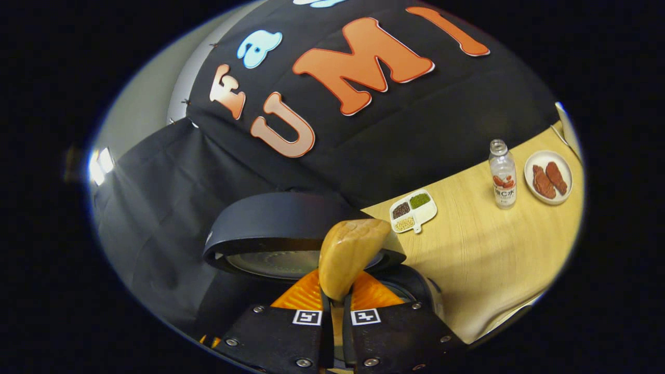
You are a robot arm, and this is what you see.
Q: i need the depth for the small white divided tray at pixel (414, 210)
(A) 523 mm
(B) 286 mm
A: A
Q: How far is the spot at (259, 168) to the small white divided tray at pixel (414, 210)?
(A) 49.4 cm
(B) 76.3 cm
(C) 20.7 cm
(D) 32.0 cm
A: B
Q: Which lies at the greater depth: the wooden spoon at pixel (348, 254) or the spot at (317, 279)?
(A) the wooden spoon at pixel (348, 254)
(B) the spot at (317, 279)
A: B
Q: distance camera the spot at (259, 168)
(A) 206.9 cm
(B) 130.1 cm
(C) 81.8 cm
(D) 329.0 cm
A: C
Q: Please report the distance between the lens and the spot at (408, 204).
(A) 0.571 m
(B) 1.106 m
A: A
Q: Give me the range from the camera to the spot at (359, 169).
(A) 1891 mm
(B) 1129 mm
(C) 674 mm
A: C
